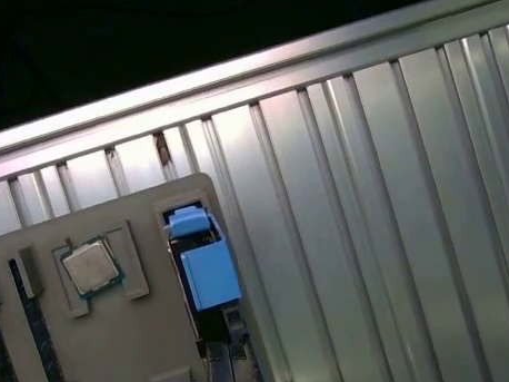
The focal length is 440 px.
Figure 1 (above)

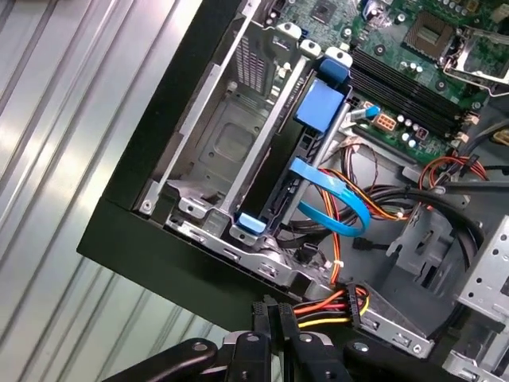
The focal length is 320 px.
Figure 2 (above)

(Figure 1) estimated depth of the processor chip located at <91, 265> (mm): 326
